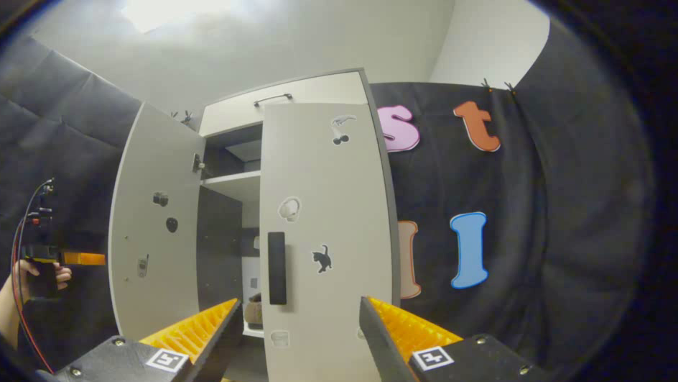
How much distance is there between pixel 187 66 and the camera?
1.334 metres

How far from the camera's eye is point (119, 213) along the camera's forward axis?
0.905 ft

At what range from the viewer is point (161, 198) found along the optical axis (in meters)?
0.396

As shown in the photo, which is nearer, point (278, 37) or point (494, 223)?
point (494, 223)

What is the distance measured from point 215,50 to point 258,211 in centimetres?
159.2

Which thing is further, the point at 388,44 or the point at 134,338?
the point at 388,44

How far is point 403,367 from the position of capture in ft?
0.208

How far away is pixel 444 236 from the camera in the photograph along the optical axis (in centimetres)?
77.2

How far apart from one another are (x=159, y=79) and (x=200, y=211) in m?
1.793

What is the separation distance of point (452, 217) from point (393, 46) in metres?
1.747

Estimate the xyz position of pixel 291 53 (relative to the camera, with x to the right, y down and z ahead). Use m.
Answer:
(-0.335, -1.314, 1.577)

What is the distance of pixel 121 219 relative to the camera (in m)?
0.277

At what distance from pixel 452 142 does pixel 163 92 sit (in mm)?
2270

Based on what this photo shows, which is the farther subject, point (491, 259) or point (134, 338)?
point (491, 259)

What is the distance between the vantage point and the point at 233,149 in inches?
27.56

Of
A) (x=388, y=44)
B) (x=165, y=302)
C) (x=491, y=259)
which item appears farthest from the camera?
(x=388, y=44)

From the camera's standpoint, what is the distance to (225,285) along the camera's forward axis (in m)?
0.597

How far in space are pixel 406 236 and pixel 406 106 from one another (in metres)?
0.603

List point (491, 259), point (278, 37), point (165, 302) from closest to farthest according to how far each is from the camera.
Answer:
point (165, 302) → point (491, 259) → point (278, 37)

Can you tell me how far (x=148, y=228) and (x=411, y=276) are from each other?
823mm

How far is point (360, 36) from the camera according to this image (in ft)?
4.878

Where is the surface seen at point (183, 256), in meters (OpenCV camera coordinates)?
(-0.366, 0.175, 0.434)

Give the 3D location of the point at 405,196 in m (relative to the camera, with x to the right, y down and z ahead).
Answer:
(0.246, 0.018, 0.824)
